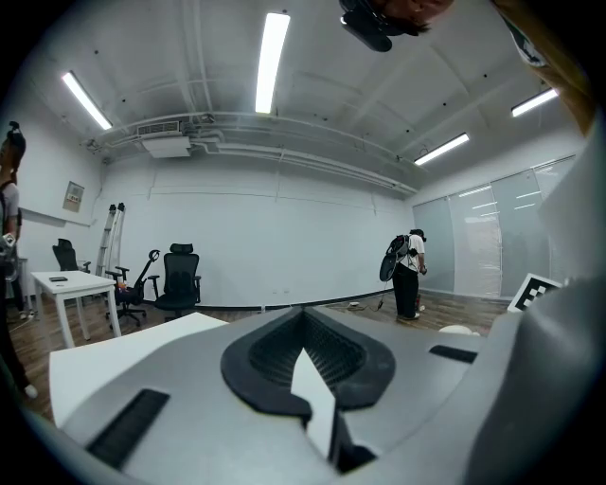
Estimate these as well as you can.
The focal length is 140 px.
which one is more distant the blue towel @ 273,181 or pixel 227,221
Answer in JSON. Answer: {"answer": null}
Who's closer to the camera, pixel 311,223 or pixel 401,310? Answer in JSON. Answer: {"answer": "pixel 401,310"}
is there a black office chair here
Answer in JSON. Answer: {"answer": true}
